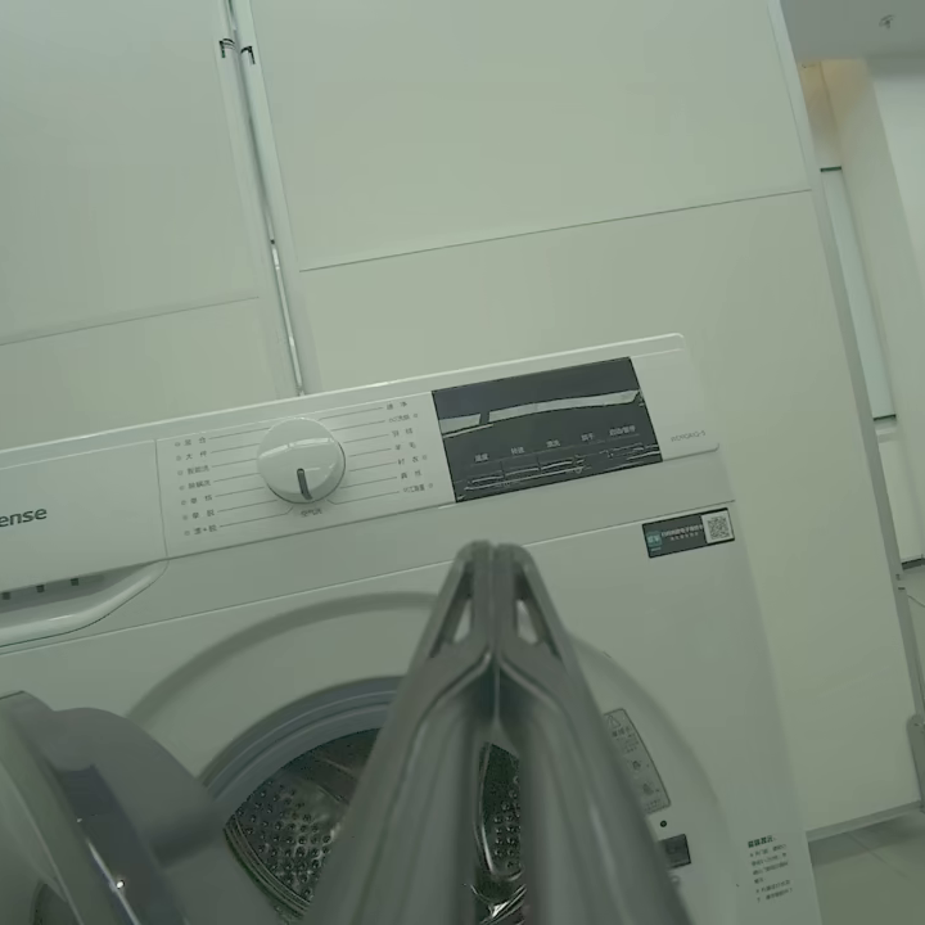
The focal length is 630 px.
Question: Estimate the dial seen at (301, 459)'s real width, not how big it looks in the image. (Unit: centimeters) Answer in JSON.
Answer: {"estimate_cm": 5.2}

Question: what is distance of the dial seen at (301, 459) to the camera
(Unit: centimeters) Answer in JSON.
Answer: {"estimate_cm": 36.2}

